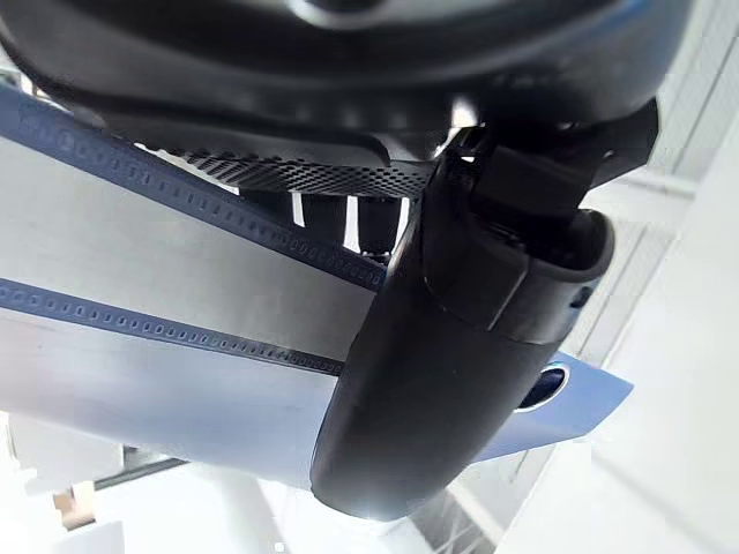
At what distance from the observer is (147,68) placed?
0.133ft

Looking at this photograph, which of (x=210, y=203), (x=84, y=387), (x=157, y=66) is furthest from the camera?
(x=84, y=387)

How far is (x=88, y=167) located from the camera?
2.42 inches

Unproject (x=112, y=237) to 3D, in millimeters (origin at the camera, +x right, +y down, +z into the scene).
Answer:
(-53, -11, 68)

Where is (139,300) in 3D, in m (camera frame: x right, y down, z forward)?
(-0.053, 0.001, 0.075)

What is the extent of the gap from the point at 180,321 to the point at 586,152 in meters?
0.086

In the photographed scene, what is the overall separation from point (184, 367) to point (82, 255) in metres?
0.035

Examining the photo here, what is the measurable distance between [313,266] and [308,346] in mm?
23

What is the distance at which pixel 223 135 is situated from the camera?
2.08 inches

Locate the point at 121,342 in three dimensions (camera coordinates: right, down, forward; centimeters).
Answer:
(-6.1, 1.1, 8.1)

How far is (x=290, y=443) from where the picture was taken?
117 mm

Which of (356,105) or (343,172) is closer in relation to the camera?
(356,105)

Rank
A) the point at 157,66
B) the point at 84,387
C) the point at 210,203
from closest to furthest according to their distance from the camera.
the point at 157,66
the point at 210,203
the point at 84,387

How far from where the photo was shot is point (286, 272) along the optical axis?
80 mm

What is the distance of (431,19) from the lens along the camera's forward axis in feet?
0.130

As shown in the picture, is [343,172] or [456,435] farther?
[343,172]

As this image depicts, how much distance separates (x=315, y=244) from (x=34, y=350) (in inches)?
2.89

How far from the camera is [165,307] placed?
7.7 centimetres

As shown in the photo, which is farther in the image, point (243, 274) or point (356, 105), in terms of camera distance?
point (243, 274)

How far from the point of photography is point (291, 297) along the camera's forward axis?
8.3cm

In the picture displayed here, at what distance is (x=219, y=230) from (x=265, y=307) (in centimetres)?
2.1

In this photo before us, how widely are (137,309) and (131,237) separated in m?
0.017

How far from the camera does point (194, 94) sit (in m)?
0.044
